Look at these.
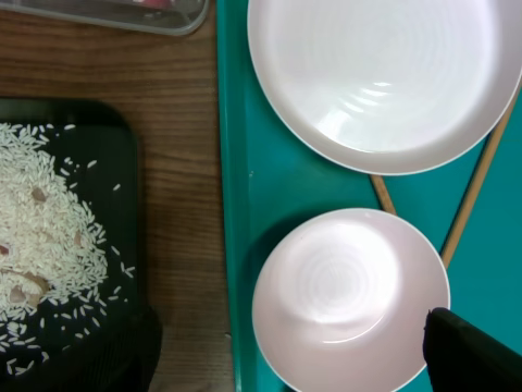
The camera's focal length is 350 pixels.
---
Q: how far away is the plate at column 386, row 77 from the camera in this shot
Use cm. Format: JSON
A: {"estimate_cm": 23.7}
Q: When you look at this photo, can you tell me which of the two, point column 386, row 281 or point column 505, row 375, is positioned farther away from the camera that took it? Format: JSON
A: {"estimate": "point column 386, row 281"}
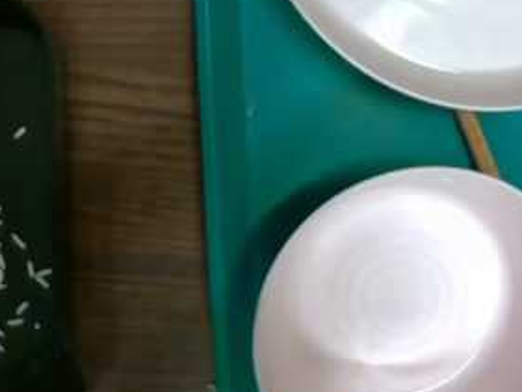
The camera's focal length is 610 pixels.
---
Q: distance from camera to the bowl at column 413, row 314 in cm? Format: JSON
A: {"estimate_cm": 24.8}
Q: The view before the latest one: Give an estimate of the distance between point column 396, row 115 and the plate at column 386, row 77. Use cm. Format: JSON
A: {"estimate_cm": 2.7}
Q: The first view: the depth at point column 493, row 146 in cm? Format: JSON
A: {"estimate_cm": 24.5}
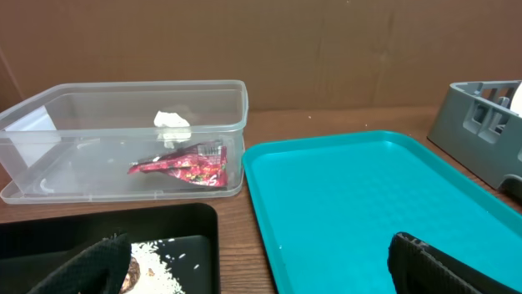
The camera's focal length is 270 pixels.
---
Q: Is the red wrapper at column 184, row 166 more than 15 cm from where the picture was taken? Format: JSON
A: {"estimate": true}
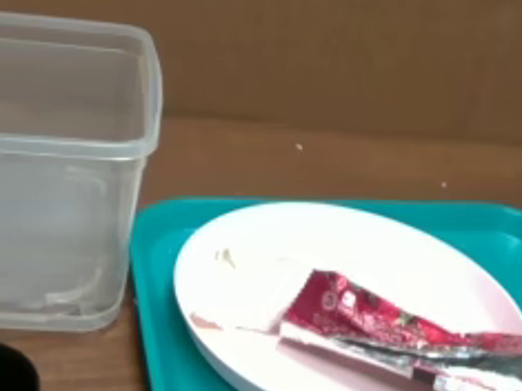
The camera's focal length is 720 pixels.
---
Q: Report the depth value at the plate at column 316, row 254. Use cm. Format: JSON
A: {"estimate_cm": 43.9}
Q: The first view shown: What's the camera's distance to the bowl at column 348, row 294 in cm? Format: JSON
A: {"estimate_cm": 24.5}
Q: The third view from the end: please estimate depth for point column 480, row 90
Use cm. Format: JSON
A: {"estimate_cm": 22.8}
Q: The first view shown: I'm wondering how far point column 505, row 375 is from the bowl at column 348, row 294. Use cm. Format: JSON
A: {"estimate_cm": 19.3}
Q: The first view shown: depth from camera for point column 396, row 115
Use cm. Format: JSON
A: {"estimate_cm": 23.9}
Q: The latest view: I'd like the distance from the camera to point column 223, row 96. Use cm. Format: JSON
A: {"estimate_cm": 61.7}
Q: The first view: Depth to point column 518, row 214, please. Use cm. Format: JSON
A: {"estimate_cm": 25.2}
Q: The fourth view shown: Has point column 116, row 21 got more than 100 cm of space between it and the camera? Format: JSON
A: {"estimate": false}
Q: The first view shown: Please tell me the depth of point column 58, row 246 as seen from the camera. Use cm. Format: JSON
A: {"estimate_cm": 24.2}
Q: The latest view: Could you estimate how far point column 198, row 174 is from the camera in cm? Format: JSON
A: {"estimate_cm": 52.6}
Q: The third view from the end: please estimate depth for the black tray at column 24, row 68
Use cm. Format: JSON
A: {"estimate_cm": 23.6}
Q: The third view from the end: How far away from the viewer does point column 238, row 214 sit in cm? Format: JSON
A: {"estimate_cm": 24.3}
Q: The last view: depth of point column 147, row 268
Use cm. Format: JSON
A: {"estimate_cm": 40.5}
